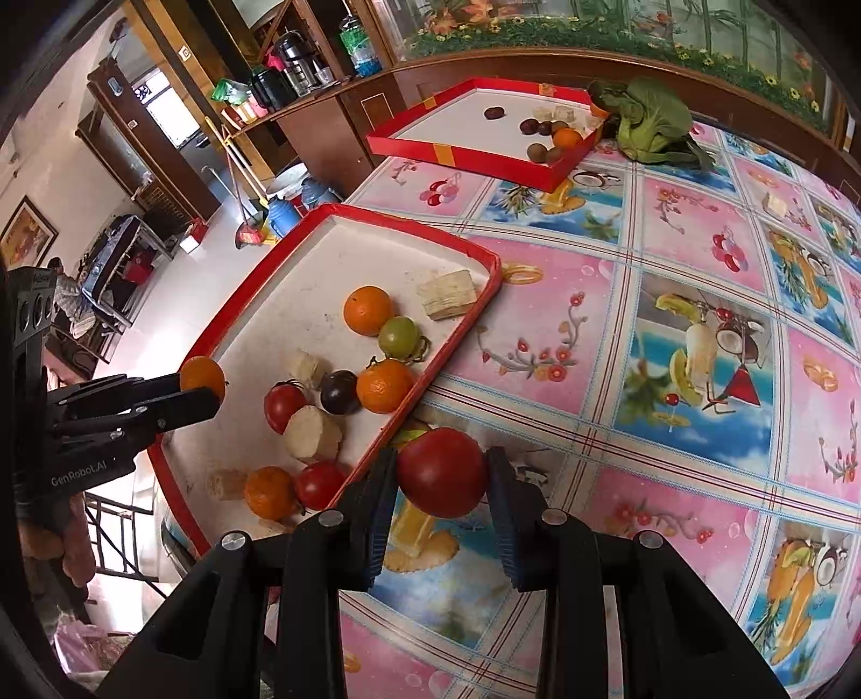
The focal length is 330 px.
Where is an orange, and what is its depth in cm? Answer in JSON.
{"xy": [369, 307], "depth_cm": 21.5}
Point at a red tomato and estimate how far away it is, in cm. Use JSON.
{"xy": [440, 466], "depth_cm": 10.4}
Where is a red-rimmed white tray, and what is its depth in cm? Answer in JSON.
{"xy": [446, 129], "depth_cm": 36.4}
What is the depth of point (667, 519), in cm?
14.0
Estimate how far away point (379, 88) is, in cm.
96.1
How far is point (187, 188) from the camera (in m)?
2.26
